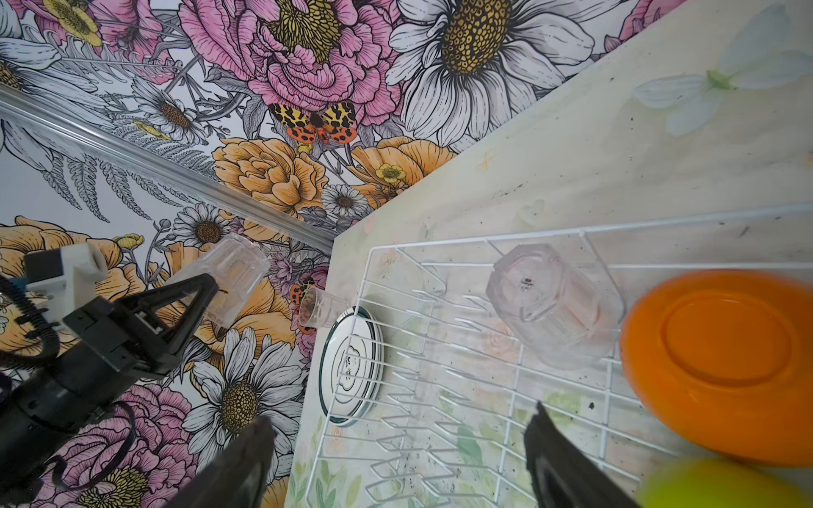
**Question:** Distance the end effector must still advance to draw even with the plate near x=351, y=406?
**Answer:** About 10.8 inches

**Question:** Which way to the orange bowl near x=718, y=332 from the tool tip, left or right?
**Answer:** Right

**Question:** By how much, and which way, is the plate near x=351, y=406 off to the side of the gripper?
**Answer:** Left by 3.0 inches

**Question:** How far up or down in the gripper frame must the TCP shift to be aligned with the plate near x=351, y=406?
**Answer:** Down by 12.8 inches

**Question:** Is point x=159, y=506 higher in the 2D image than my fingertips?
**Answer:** No

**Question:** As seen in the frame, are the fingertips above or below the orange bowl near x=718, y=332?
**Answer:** Below

